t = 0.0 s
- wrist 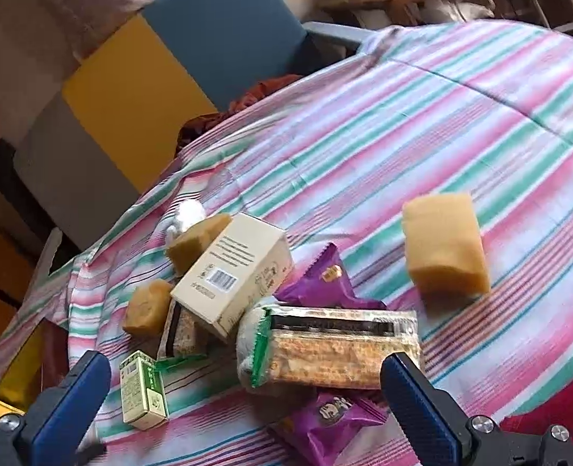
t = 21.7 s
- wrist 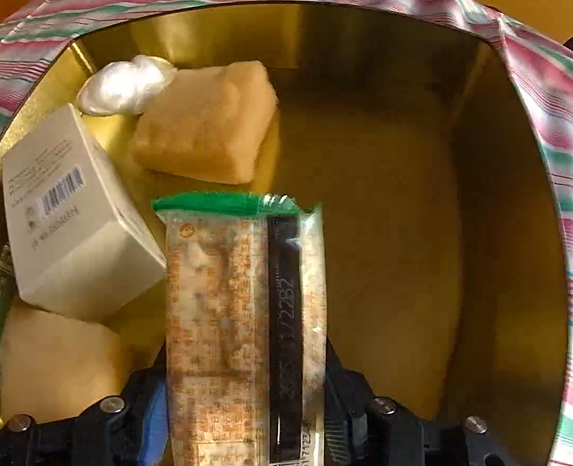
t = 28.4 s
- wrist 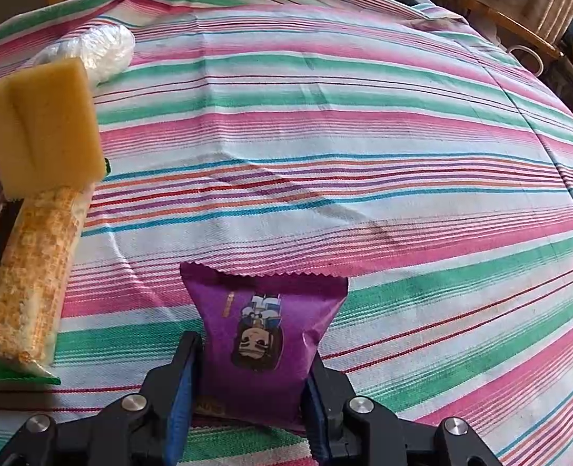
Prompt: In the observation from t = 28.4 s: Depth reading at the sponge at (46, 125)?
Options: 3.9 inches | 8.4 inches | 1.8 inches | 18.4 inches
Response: 3.9 inches

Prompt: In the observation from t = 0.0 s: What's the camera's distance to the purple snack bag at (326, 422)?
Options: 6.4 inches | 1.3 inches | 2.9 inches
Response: 6.4 inches

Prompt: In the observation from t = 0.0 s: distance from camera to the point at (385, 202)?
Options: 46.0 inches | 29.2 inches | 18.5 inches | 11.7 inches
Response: 11.7 inches

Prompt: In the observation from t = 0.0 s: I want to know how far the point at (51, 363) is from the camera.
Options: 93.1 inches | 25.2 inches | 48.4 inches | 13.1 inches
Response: 13.1 inches

